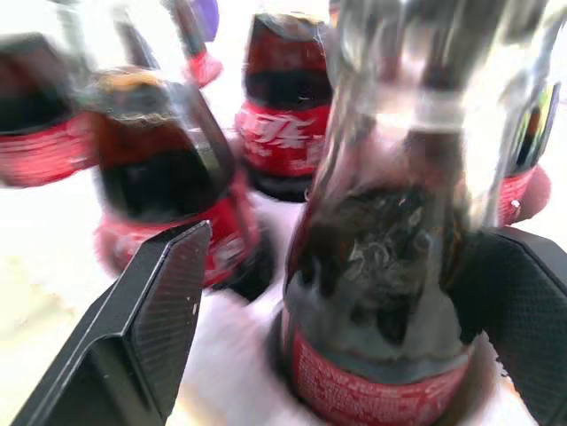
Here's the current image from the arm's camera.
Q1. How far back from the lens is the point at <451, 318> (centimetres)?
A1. 8.0 centimetres.

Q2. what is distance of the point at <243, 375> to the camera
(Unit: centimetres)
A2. 11.1 centimetres.

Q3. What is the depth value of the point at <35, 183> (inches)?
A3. 6.7 inches.

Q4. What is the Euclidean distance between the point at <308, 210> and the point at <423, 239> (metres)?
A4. 0.026 metres.

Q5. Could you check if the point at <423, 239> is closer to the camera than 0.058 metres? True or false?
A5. False.

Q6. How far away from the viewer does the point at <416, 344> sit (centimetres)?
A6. 7.8 centimetres.

